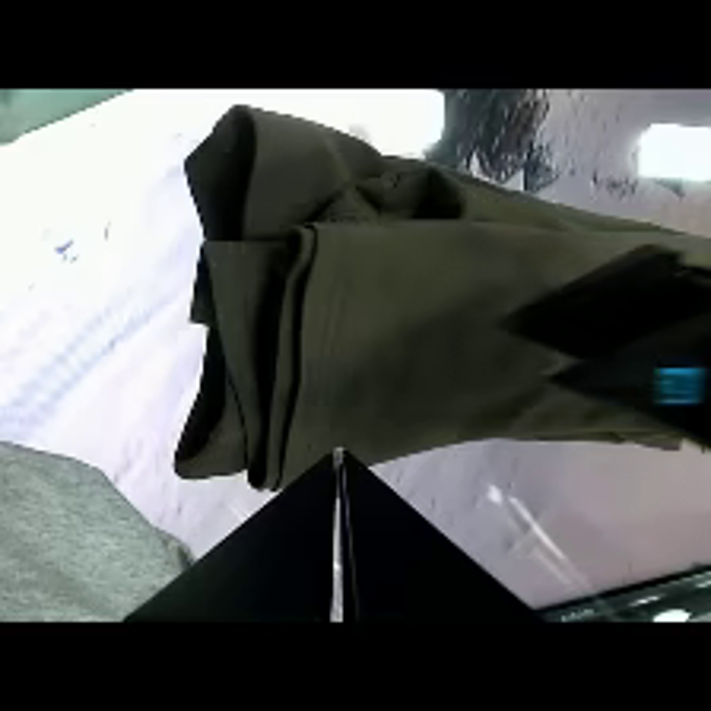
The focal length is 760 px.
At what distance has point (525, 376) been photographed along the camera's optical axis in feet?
1.380

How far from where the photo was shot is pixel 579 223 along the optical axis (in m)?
0.422

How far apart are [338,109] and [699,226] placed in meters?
0.280

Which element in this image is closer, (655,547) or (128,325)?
(128,325)

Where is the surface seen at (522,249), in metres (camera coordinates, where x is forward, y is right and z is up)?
(0.391, 0.098, 0.061)

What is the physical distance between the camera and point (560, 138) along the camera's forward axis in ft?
1.473

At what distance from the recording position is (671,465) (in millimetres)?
548

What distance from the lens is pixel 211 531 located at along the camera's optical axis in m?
0.390

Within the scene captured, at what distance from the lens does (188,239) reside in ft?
1.194

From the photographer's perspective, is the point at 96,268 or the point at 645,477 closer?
the point at 96,268

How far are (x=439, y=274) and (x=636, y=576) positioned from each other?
31.3 centimetres

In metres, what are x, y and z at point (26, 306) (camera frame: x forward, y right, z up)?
(0.339, -0.135, 0.027)

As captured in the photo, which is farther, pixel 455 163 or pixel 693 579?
pixel 693 579

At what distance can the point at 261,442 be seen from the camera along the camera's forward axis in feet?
1.198

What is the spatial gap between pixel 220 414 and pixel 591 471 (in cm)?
28.0

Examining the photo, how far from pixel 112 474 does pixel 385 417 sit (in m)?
0.138

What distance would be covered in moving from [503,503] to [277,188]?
0.253 meters

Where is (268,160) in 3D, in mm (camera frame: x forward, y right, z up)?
(339, -28, 92)

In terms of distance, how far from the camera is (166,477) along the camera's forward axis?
0.377 metres

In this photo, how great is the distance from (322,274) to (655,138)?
269 mm

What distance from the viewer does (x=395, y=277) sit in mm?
372
